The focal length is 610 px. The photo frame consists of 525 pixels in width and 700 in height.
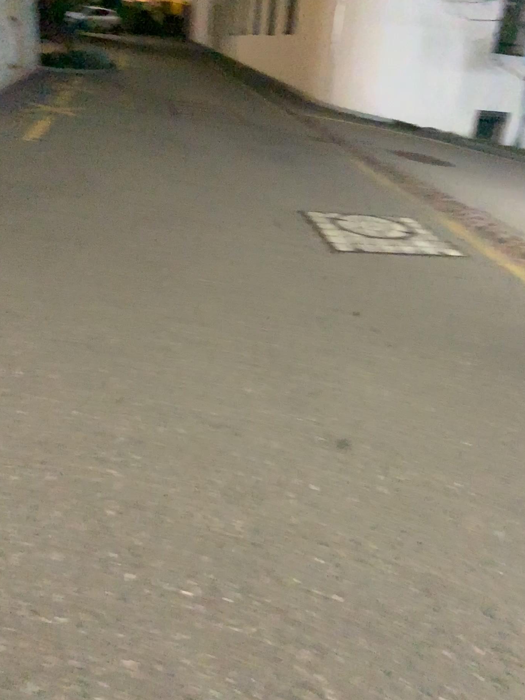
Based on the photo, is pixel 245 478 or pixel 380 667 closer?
pixel 380 667

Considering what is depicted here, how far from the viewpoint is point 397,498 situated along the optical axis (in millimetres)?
2140

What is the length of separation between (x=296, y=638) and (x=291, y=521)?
0.42 meters

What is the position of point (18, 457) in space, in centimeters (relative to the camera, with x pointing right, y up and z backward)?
(-82, -36, -206)

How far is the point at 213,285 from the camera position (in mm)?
3640

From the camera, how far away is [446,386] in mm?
2915

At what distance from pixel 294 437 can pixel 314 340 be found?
0.89m

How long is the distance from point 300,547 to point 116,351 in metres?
1.33

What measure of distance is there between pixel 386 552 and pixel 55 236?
3.03m

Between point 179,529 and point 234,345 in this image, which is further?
point 234,345

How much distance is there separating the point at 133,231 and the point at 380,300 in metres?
1.80

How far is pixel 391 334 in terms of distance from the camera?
11.0 feet

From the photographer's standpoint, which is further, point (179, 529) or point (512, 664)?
point (179, 529)

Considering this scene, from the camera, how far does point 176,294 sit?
11.3ft

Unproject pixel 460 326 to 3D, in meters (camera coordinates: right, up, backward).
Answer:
(1.17, 0.14, -3.59)

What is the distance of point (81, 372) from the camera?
8.46ft

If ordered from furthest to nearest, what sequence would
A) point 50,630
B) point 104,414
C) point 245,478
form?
point 104,414 → point 245,478 → point 50,630

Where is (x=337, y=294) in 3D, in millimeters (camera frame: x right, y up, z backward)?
(464, 346, -3775)

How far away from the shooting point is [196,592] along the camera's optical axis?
5.49ft

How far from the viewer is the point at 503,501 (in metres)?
2.20

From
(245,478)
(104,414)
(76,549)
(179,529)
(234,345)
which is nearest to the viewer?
(76,549)

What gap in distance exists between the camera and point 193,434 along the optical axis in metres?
2.31

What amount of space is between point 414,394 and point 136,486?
139 cm
